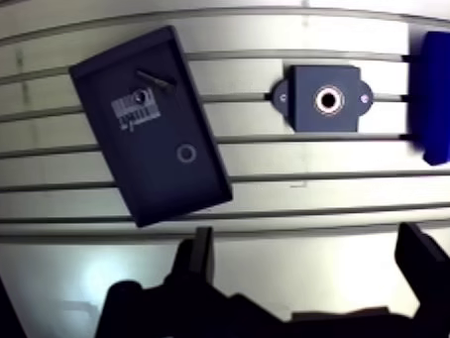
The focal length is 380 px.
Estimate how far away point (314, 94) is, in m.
0.401
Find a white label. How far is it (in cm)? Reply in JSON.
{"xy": [134, 107], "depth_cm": 41.9}
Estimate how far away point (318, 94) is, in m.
0.400
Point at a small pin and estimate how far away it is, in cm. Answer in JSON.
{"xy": [156, 80], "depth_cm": 39.7}
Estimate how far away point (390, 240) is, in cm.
49.8
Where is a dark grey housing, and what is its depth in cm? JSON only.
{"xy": [305, 113], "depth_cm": 40.9}
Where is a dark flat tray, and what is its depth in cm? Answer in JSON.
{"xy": [165, 193], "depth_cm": 46.6}
